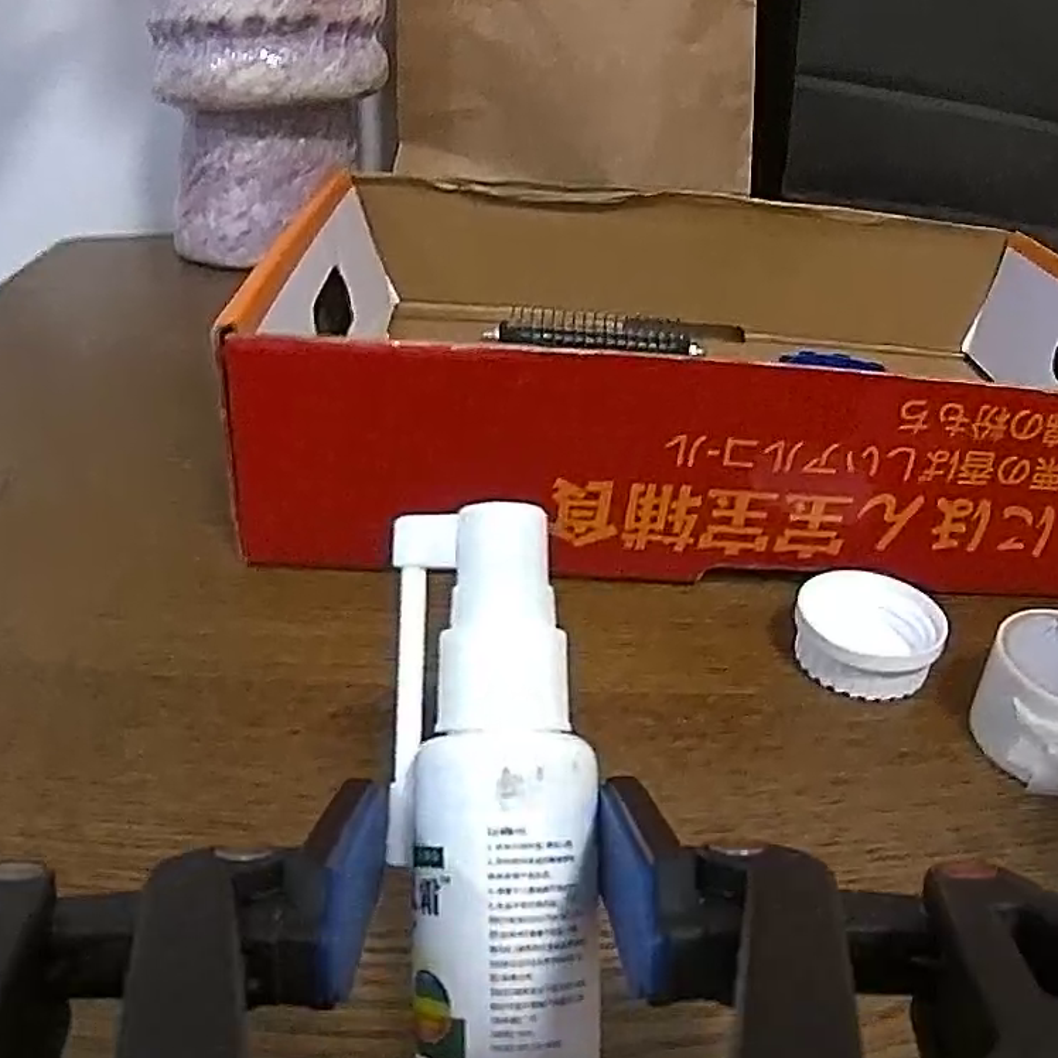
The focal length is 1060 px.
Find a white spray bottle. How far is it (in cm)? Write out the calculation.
Location: (500, 731)
Edges: (402, 799), (597, 798)
Apparent span = √((597 − 402)² + (799 − 798)²) = 195 px
Actual span ≈ 2.7 cm
Distance = focal length × actual span / apparent span = 1060 × 2.7 / 195 = 14.7 cm
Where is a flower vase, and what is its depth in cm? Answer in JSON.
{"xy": [265, 38], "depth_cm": 48.1}
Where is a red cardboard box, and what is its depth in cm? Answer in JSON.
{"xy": [724, 490], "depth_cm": 28.0}
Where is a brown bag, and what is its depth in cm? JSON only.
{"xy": [572, 12], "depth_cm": 52.6}
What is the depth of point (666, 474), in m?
0.28
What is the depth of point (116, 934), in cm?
9.1
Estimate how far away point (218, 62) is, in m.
0.48
